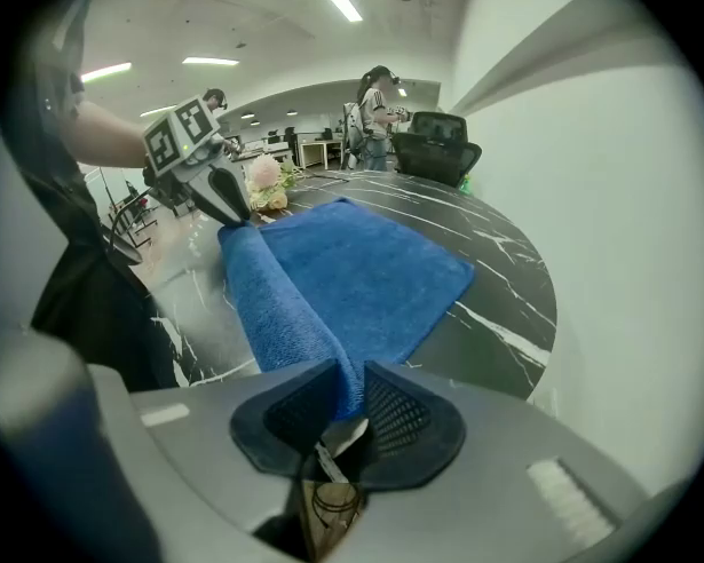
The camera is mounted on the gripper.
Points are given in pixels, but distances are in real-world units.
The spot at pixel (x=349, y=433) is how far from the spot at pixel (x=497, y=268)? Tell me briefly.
About 25.9 cm.
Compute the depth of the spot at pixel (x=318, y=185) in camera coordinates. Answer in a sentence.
The depth is 46.0 cm.
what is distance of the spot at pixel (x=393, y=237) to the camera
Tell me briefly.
Approximately 24.2 cm.
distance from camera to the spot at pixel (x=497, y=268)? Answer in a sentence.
I'd estimate 19.9 cm.
